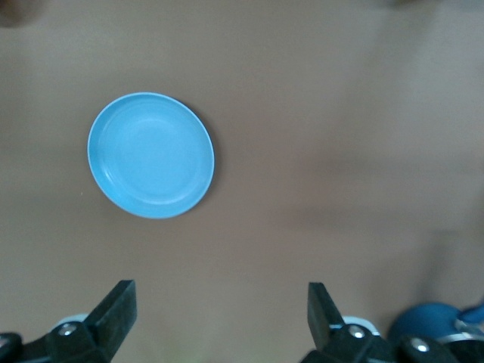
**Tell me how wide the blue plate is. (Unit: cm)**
19.8cm

